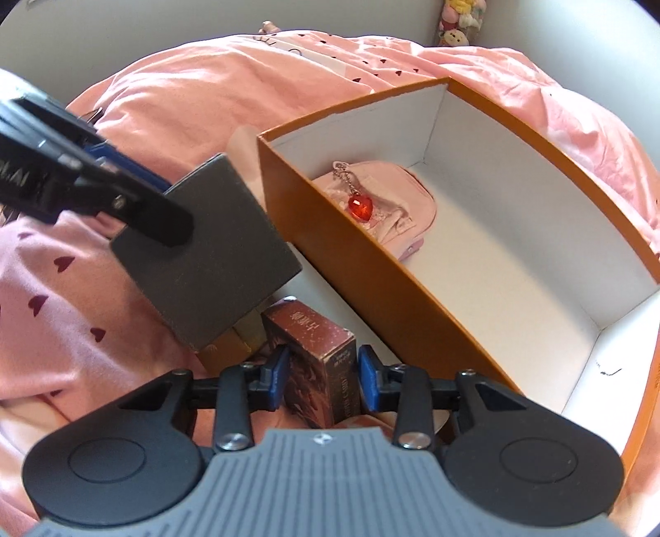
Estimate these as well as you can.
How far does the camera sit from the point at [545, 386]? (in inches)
About 8.2 in from the camera.
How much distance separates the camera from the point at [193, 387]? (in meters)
I'd estimate 0.082 m.
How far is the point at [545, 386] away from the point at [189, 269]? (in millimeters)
Roughly 286 mm.
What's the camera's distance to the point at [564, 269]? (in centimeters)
Somewhere near 24.8 cm.
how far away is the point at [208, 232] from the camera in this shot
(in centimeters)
13.5 cm.
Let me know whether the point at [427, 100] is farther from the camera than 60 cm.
nope
